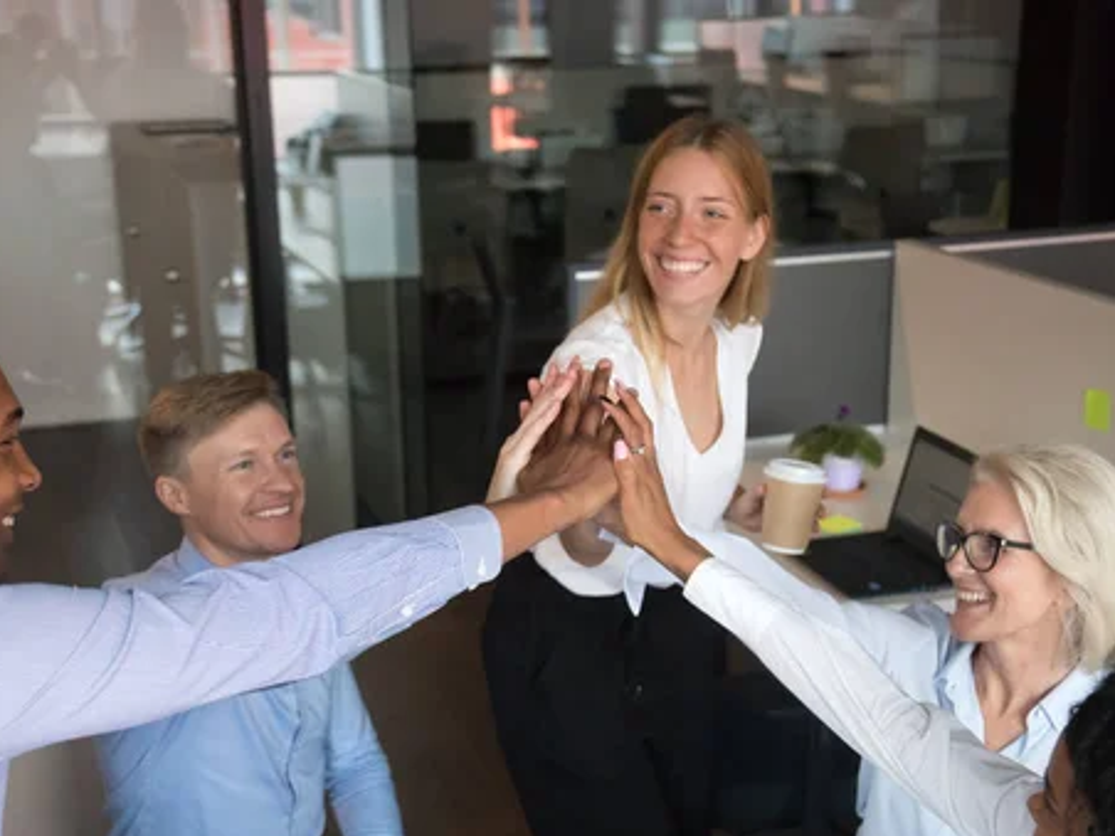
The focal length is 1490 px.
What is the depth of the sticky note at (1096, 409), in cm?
301.2
